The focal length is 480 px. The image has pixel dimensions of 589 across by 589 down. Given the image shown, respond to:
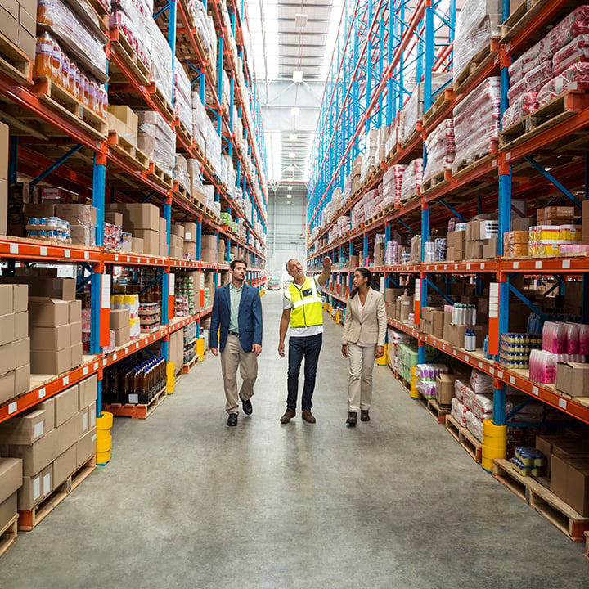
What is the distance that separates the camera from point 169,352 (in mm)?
7152

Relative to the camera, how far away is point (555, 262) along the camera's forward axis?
135 inches

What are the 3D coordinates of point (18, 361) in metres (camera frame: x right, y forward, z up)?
(-1.75, 3.02, -0.42)

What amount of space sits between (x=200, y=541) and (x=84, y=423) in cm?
154

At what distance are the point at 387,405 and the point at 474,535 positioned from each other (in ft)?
10.9

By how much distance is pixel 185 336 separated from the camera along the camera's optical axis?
8.26m

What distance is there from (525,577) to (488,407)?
191 cm

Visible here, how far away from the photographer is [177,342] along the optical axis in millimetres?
7473

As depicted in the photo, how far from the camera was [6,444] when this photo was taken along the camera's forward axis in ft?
10.4

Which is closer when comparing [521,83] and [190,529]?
[190,529]

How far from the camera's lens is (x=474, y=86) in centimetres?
520

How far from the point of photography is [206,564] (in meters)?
2.86

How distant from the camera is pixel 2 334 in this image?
2842 mm

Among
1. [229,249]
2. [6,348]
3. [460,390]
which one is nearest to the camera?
[6,348]

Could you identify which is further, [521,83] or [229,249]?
[229,249]

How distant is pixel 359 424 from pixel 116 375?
2991 mm

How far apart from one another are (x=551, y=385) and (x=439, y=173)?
3.23 meters

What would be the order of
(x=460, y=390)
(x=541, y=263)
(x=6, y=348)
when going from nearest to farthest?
1. (x=6, y=348)
2. (x=541, y=263)
3. (x=460, y=390)

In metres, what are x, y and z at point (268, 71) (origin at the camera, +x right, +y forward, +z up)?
(-1.44, 26.67, 12.46)

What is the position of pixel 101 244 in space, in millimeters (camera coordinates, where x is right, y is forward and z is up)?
(-1796, 4449, 469)

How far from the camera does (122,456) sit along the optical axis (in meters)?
4.57

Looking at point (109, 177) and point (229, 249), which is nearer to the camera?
point (109, 177)

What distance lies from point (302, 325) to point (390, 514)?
2391 mm
